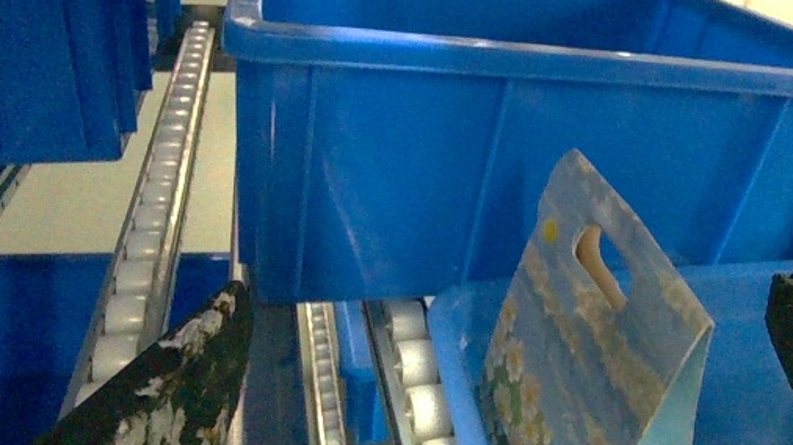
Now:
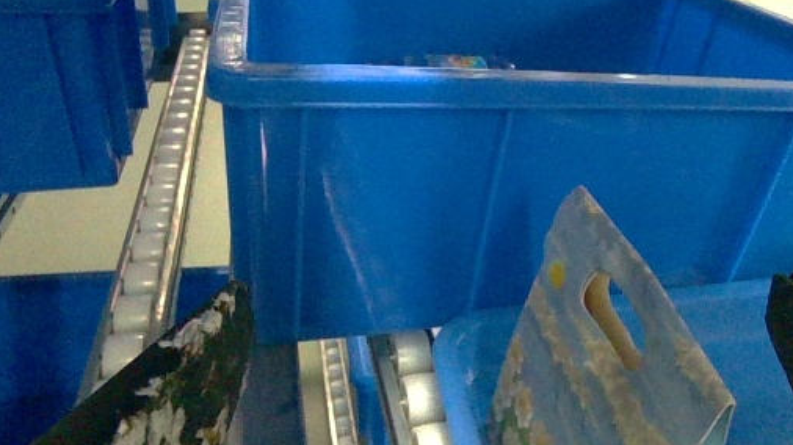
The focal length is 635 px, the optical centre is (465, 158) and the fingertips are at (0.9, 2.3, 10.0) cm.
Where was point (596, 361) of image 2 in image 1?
[586, 307]
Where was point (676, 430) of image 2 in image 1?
[659, 356]
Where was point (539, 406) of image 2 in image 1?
[530, 358]
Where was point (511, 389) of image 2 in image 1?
[503, 347]
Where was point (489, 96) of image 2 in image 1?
[490, 64]
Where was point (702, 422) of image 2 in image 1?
[684, 345]
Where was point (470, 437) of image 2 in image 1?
[463, 397]
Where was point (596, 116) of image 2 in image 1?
[590, 91]
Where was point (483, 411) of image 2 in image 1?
[475, 374]
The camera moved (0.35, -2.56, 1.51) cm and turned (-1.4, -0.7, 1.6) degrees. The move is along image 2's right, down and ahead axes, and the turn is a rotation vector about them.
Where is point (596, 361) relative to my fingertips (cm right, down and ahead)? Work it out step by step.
In image 1: (586, 307)
Lens distortion: small
With the camera's turn undone = (586, 307) rotated by (1.4, 0.7, -1.6) degrees = (597, 288)
Disparity in y = 288 - 361 = -73 px
Pixels from centre = 288 - 158 = 130 px
Depth = (focal length × move down - pixels from centre × move ahead) / disparity = (635 × (-2.56) - 130 × 1.51) / (-73) = (-1625.6 - 196.3) / (-73) = -1821.9 / (-73) = 25.0 cm
Right of the camera = (x - centre x) × depth / focal length = (596 - 465) × 25.0 / 635 = 5.2 cm
Down from the camera = (y - centre y) × depth / focal length = (361 - 158) × 25.0 / 635 = 8.0 cm
Offset = (right, down, depth) - fingertips = (5.2, 8.0, 25.0) - (0.9, 2.3, 10.0) = (4.3, 5.7, 15.0) cm
Between the fingers? no
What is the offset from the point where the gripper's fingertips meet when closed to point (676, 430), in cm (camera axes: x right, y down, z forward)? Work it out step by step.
In image 1: (659, 356)
Lens distortion: small
With the camera's turn undone = (659, 356) rotated by (1.4, 0.7, -1.6) degrees = (671, 334)
Disparity in y = 334 - 430 = -96 px
Pixels from centre = 334 - 158 = 176 px
Depth = (focal length × move down - pixels from centre × move ahead) / disparity = (635 × (-2.56) - 176 × 1.51) / (-96) = (-1625.6 - 265.76) / (-96) = -1891.36 / (-96) = 19.7 cm
Right of the camera = (x - centre x) × depth / focal length = (676 - 465) × 19.7 / 635 = 6.5 cm
Down from the camera = (y - centre y) × depth / focal length = (430 - 158) × 19.7 / 635 = 8.4 cm
Offset = (right, down, depth) - fingertips = (6.5, 8.4, 19.7) - (0.9, 2.3, 10.0) = (5.6, 6.1, 9.7) cm
Between the fingers? no
